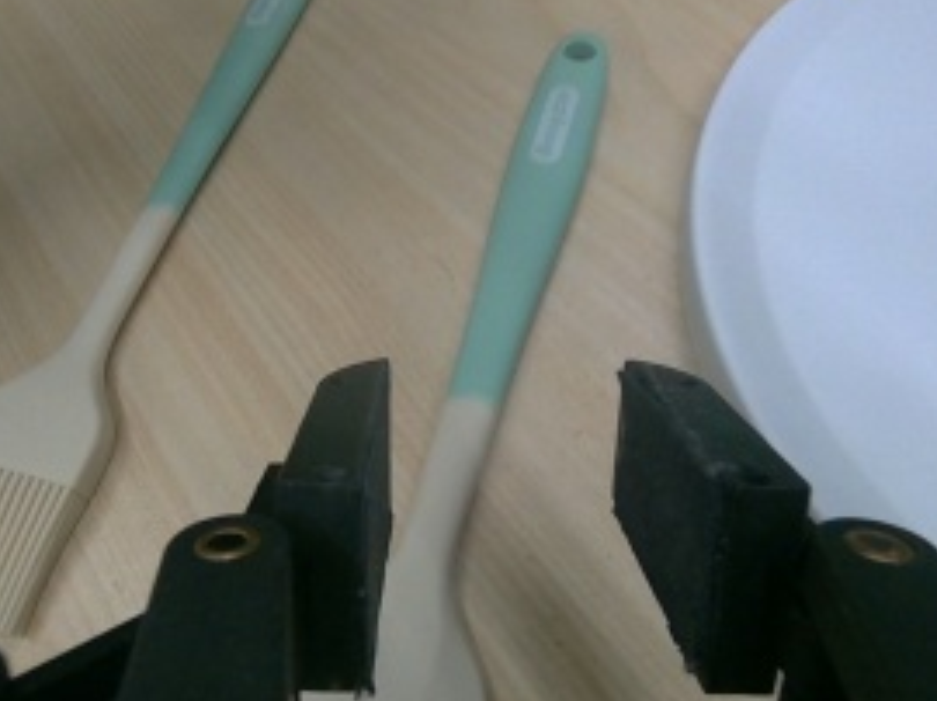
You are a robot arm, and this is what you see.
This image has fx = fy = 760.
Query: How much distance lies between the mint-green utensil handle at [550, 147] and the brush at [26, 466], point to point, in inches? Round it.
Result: 5 inches.
